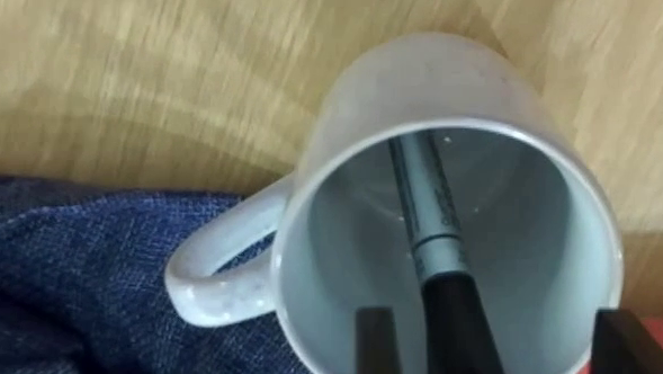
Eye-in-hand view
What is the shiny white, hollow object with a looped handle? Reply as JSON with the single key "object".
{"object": "mug"}

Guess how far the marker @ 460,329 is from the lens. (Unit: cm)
Roughly 24.6 cm.

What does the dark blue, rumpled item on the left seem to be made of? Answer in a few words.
Woven fabric

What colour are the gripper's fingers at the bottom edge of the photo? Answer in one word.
Black

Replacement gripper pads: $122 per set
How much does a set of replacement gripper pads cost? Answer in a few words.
$122 per set

